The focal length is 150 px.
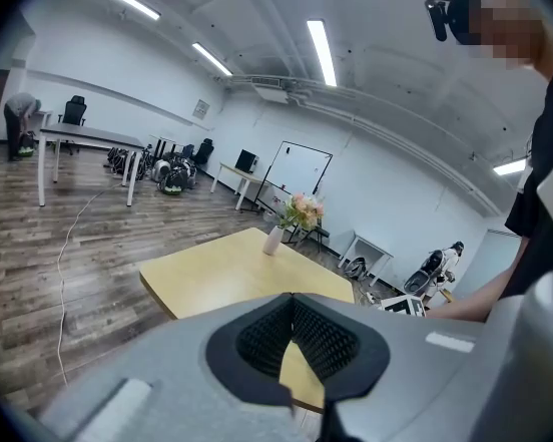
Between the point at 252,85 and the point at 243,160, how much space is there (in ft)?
7.436

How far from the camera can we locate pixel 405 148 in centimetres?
235.8

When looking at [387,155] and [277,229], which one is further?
[387,155]

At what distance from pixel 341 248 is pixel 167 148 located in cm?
549.9

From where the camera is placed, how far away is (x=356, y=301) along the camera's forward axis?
6.235 feet

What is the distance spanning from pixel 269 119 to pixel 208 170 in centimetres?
271.3

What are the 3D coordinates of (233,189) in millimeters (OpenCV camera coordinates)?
(-1317, -954, 4554)

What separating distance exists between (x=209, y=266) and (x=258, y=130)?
4698mm

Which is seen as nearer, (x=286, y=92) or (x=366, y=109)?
(x=366, y=109)

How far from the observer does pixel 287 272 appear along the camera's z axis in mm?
589

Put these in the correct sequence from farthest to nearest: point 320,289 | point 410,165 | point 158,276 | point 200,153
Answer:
point 200,153 > point 410,165 > point 320,289 > point 158,276

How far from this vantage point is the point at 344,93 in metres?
2.532

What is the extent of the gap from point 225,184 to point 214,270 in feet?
15.363

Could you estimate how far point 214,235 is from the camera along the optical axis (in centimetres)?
209.8

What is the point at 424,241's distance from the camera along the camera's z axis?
2.425 metres

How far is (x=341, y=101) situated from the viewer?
9.334 ft

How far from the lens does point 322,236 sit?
136.74 inches

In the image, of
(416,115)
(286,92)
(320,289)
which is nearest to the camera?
(320,289)

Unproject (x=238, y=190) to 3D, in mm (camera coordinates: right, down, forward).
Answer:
(-1137, -904, 4473)

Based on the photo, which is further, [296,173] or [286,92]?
[286,92]

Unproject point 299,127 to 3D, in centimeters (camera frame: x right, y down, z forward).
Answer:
(57.0, -251.4, 364.6)

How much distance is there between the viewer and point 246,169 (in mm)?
3792

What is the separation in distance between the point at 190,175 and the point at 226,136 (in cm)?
233.0
